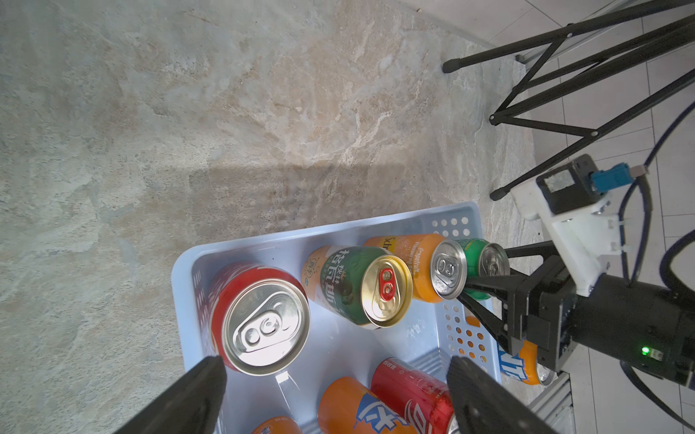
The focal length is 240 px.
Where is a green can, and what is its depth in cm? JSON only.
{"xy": [356, 279], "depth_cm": 18.5}
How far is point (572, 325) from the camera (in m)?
0.196
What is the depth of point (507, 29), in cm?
48.5
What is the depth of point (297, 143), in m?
0.279
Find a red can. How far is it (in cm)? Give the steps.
Location: (257, 297)
Endpoints: (209, 320), (309, 316)
Apparent size = √((309 - 209)² + (320 - 316)²) = 100 px
Real size ≈ 5.9 cm
Depth = focal length · real size / apparent size = 240 · 5.9 / 100 = 14.2 cm
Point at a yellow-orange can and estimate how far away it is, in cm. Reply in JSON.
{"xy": [433, 256], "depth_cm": 21.8}
